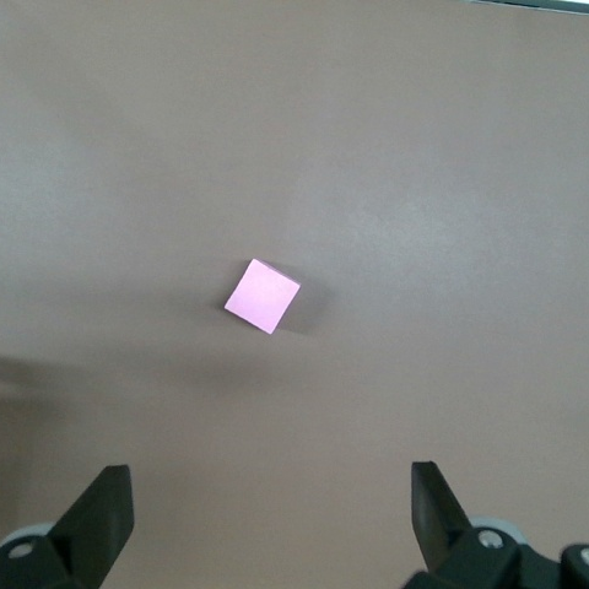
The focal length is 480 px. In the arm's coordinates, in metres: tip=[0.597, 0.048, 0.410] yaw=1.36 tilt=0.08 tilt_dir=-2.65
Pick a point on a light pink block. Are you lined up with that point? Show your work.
Light pink block: at (265, 293)
Going straight down, the gripper lands at: (309, 325)
Error right in the picture ~ -0.045 m
Error up in the picture ~ 0.043 m
Picture right, in the arm's axes = (cos(yaw), sin(yaw)) = (cos(1.36), sin(1.36)) = (0.209, 0.978)
Picture up, in the arm's axes = (-sin(yaw), cos(yaw)) = (-0.978, 0.209)
Move = error right * picture right + error up * picture up = -0.045 * (0.209, 0.978) + 0.043 * (-0.978, 0.209) = (-0.051, -0.035) m
New position = tip + move = (0.597, 0.048) + (-0.051, -0.035) = (0.546, 0.013) m
Distance to move = sqrt((-0.051)**2 + (-0.035)**2) = 0.062 m
Lined up (within 0.02 m)? 0.062 >= 0.02, so no
